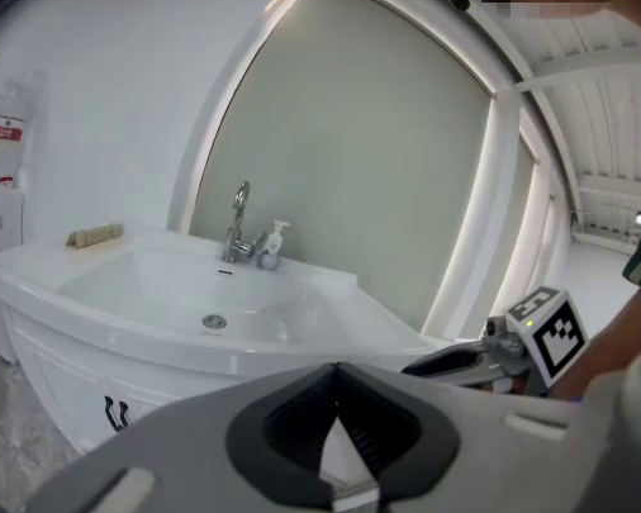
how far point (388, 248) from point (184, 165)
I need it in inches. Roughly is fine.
40 in

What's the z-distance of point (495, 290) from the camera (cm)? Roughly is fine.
147 cm

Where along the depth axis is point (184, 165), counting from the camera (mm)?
584 mm

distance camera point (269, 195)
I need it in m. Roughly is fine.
0.81 m

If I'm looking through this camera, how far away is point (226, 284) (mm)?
568 mm

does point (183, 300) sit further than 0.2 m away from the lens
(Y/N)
Y

